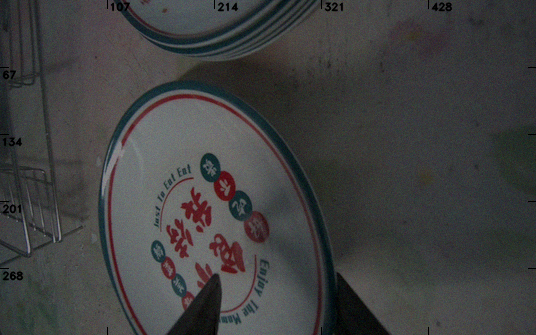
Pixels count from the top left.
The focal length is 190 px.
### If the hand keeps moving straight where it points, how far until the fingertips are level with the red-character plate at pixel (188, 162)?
In the pointing direction, the distance still to close between the jaws and the red-character plate at pixel (188, 162) is 69 millimeters.

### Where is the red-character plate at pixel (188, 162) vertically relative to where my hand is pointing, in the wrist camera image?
The TCP, moving up or down in the tool frame to center on the red-character plate at pixel (188, 162), needs to go 32 millimeters up.

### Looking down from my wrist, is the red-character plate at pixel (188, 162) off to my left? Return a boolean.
true

